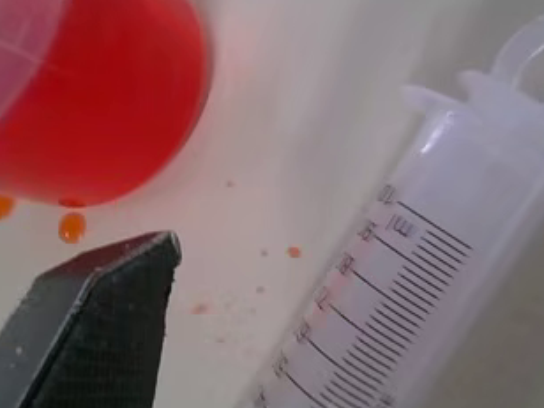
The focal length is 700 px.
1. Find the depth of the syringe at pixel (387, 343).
13.9 cm
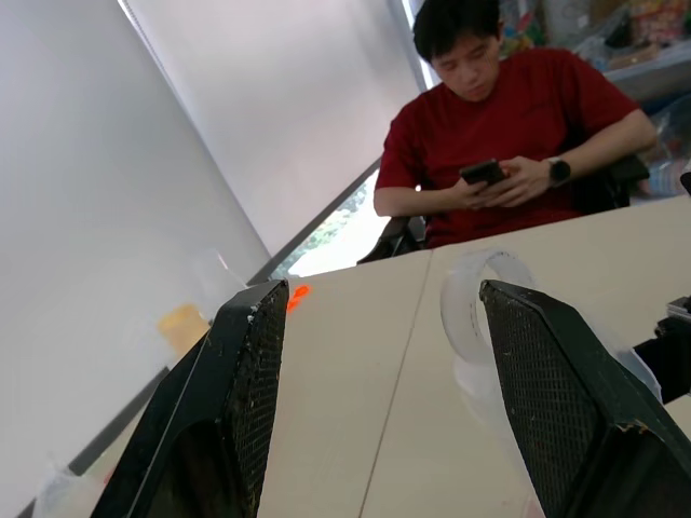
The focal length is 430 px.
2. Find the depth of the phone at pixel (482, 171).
86.9 cm
